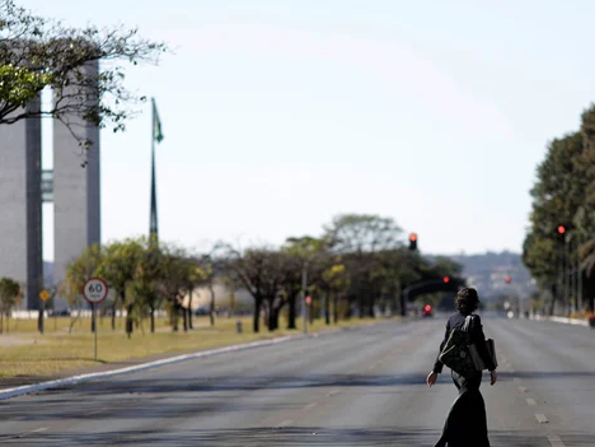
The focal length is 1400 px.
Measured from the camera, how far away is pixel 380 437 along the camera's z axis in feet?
56.1

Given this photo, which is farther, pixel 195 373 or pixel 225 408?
pixel 195 373

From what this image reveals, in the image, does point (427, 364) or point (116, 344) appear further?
point (116, 344)

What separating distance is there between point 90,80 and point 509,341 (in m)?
29.2

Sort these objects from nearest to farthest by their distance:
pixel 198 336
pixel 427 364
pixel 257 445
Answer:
pixel 257 445 → pixel 427 364 → pixel 198 336

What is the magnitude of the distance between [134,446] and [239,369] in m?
20.9

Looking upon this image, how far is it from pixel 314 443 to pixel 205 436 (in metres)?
1.88

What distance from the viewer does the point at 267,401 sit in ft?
79.3

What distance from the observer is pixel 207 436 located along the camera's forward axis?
57.9 ft

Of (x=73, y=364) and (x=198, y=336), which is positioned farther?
(x=198, y=336)

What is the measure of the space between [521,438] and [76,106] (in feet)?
73.9

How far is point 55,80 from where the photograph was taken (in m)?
36.5

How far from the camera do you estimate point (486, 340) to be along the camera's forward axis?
584 inches

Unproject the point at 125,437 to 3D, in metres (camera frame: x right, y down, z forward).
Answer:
(-2.17, 2.69, 17.73)

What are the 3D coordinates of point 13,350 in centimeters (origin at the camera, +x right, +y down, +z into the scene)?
(-1007, 451, 5001)

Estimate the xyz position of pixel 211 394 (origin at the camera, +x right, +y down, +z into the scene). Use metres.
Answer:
(-1.63, 3.23, 26.66)

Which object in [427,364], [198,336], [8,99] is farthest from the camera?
[198,336]

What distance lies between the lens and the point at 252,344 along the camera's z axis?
6026 cm

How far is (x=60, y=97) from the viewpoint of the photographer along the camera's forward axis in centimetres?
3710

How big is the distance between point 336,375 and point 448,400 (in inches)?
395

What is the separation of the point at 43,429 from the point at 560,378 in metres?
14.7

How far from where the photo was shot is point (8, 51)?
119 ft

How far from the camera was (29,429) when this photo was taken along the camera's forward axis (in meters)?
19.3
